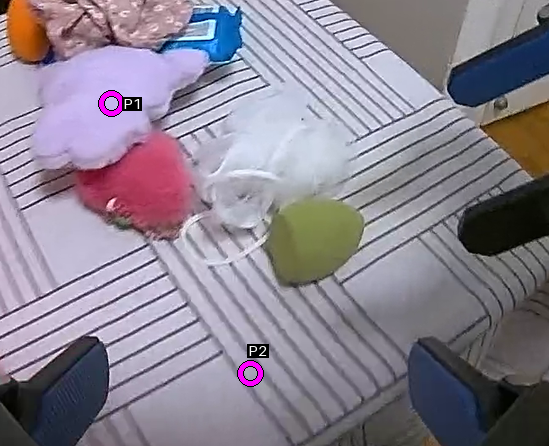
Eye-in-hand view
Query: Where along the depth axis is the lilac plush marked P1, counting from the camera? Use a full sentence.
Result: The photo places the lilac plush marked P1 at a depth of 0.317 m.
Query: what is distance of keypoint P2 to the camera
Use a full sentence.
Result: In camera coordinates, keypoint P2 has a depth of 0.297 m.
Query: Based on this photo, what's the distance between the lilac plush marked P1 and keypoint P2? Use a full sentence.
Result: Going straight from the lilac plush marked P1 to keypoint P2 covers 0.154 m.
